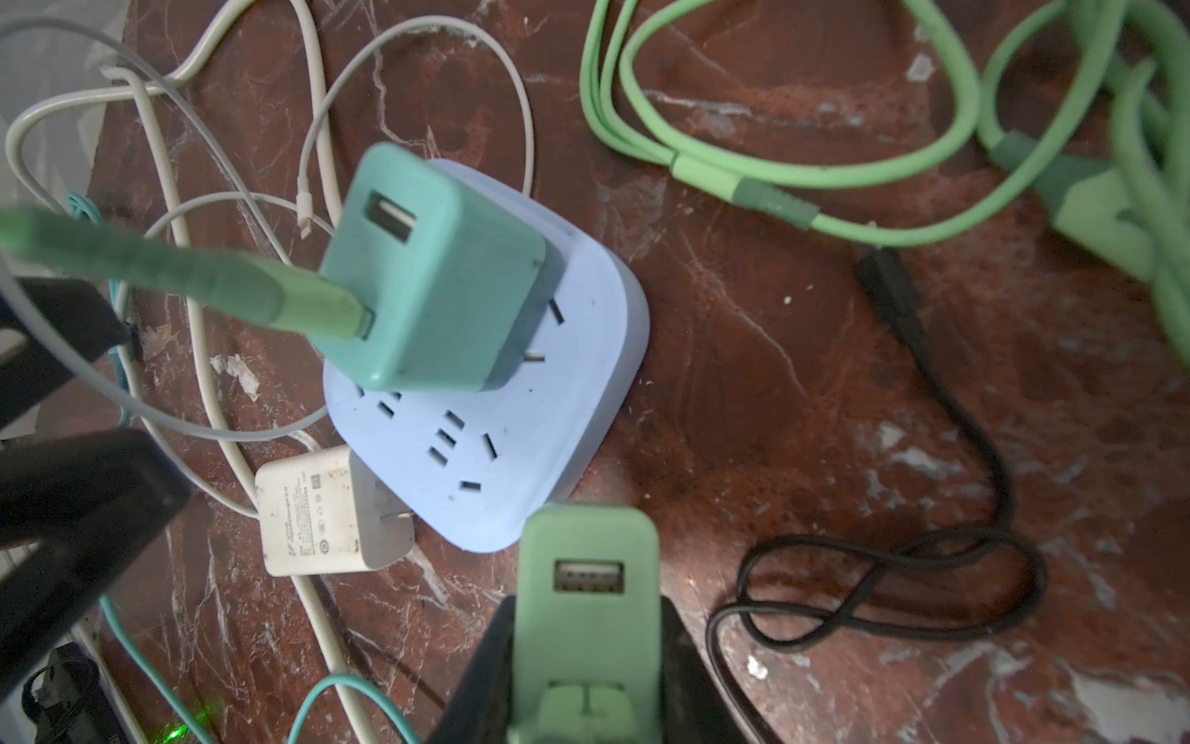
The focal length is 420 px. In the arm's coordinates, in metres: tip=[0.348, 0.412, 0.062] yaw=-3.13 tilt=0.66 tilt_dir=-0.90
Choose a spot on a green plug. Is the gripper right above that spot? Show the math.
Green plug: at (589, 547)
Spot straight below the gripper: (575, 614)
Error right in the picture ≈ 0.010 m
Error up in the picture ≈ 0.021 m
Picture right, in the arm's axes = (cos(yaw), sin(yaw)) = (cos(-3.13), sin(-3.13)) = (-1.000, -0.012)
Picture up, in the arm's axes = (-sin(yaw), cos(yaw)) = (0.012, -1.000)
Move = error right * picture right + error up * picture up = 0.010 * (-1.000, -0.012) + 0.021 * (0.012, -1.000) = (-0.010, -0.021) m
New position = tip + move = (0.348, 0.412) + (-0.010, -0.021) = (0.338, 0.391) m
Distance to move = sqrt((-0.010)^2 + (-0.021)^2) = 0.023 m
Lined up (within 0.02 m)? 0.023 >= 0.02, so no
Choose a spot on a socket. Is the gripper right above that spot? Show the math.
Socket: at (515, 464)
Spot straight below the gripper: (575, 614)
Error right in the picture ≈ -0.027 m
Error up in the picture ≈ 0.027 m
Picture right, in the arm's axes = (cos(yaw), sin(yaw)) = (cos(-3.13), sin(-3.13)) = (-1.000, -0.012)
Picture up, in the arm's axes = (-sin(yaw), cos(yaw)) = (0.012, -1.000)
Move = error right * picture right + error up * picture up = -0.027 * (-1.000, -0.012) + 0.027 * (0.012, -1.000) = (0.027, -0.027) m
New position = tip + move = (0.348, 0.412) + (0.027, -0.027) = (0.375, 0.385) m
Distance to move = sqrt(0.027^2 + (-0.027)^2) = 0.038 m
Lined up (within 0.02 m)? 0.038 >= 0.02, so no
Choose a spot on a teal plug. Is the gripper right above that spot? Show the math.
Teal plug: at (437, 284)
Spot straight below the gripper: (575, 614)
Error right in the picture ≈ -0.013 m
Error up in the picture ≈ 0.065 m
Picture right, in the arm's axes = (cos(yaw), sin(yaw)) = (cos(-3.13), sin(-3.13)) = (-1.000, -0.012)
Picture up, in the arm's axes = (-sin(yaw), cos(yaw)) = (0.012, -1.000)
Move = error right * picture right + error up * picture up = -0.013 * (-1.000, -0.012) + 0.065 * (0.012, -1.000) = (0.014, -0.065) m
New position = tip + move = (0.348, 0.412) + (0.014, -0.065) = (0.362, 0.347) m
Distance to move = sqrt(0.014^2 + (-0.065)^2) = 0.066 m
Lined up (within 0.02 m)? 0.066 >= 0.02, so no
